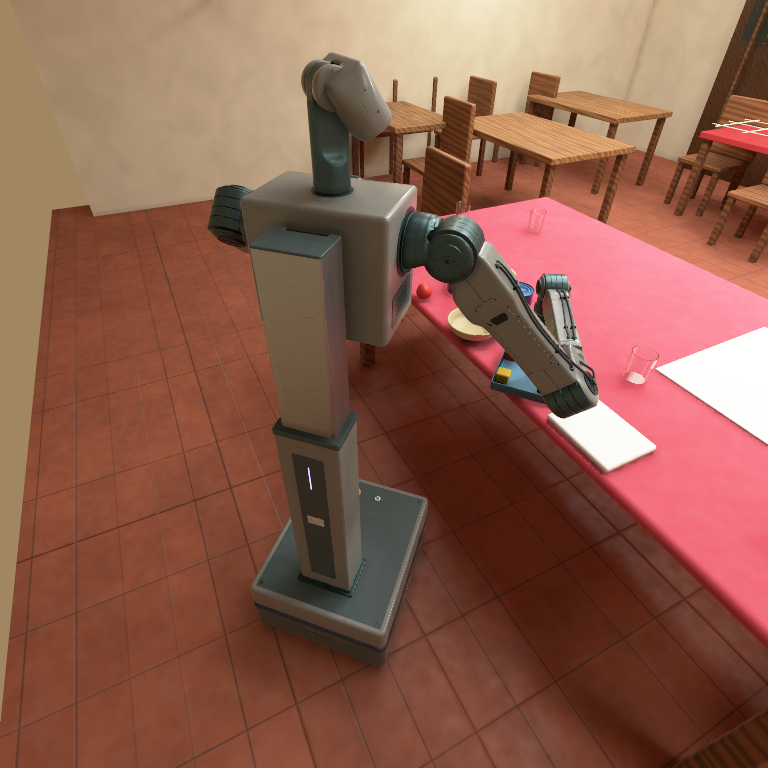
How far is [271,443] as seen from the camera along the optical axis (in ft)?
7.42

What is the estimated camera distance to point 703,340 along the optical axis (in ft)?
5.30

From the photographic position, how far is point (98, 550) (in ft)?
6.00

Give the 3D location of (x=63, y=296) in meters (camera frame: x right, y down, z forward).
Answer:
(-2.216, -0.605, 3.287)

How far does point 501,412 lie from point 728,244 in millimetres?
3130

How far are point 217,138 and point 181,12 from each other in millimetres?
939

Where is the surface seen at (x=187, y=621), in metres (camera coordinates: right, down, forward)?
(-0.674, 0.814, 1.631)

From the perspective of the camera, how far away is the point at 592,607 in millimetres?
1680

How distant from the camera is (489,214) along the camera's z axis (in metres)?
2.48

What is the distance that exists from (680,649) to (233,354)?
97.12 inches

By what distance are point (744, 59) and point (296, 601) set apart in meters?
6.54

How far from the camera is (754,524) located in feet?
3.50

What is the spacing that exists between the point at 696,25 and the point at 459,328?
6.22m

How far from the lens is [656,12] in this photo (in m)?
5.66

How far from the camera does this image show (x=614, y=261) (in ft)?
6.79

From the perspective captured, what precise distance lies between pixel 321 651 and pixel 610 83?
7.21 meters

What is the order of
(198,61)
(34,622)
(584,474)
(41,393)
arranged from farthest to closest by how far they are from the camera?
(198,61) → (41,393) → (584,474) → (34,622)

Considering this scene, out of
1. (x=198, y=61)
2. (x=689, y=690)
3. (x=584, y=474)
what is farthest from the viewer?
(x=198, y=61)

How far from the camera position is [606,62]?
5856 millimetres

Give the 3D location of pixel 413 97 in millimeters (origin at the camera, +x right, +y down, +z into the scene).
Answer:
(314, -3048, 5059)

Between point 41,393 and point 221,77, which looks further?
point 221,77

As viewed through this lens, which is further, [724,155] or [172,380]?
[724,155]

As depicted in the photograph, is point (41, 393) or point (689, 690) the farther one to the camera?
point (41, 393)
